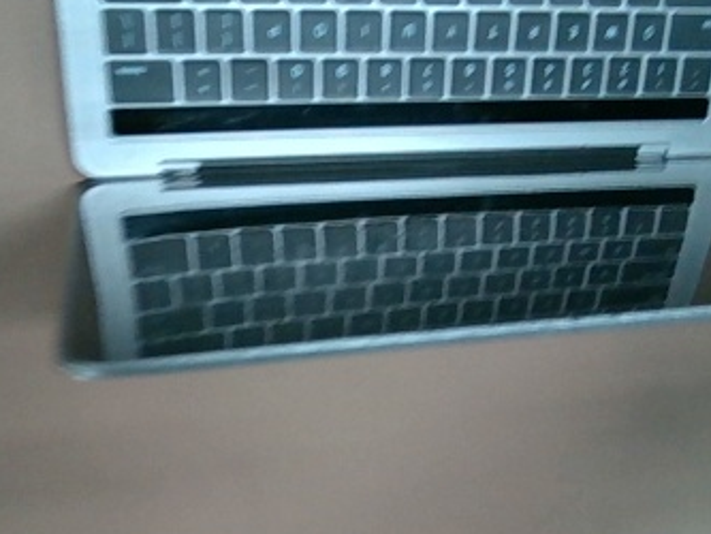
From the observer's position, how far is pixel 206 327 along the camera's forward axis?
17.1 centimetres

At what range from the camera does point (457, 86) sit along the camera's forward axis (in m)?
0.367

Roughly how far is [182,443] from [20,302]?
0.100 m

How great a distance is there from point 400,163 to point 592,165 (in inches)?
3.72

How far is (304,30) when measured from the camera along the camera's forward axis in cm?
34.2

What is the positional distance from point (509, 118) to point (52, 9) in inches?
7.64

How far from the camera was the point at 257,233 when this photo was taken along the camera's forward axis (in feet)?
0.830

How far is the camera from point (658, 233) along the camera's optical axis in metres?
0.260

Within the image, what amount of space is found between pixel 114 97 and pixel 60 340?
0.632 ft

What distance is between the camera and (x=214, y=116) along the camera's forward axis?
13.44 inches

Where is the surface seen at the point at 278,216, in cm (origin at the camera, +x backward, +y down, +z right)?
(-27.7, -1.6, -2.6)

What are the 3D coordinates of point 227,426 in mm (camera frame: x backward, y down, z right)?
(-388, 76, -62)

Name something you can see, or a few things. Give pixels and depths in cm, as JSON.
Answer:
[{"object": "laptop", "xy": [408, 33], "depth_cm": 35.4}]

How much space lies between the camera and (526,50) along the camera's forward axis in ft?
1.216

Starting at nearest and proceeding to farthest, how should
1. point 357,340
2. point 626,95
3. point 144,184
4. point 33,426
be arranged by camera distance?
point 357,340
point 144,184
point 33,426
point 626,95

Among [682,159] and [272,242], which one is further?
[682,159]

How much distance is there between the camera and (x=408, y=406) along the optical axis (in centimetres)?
41.4

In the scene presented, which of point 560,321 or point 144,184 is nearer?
point 560,321
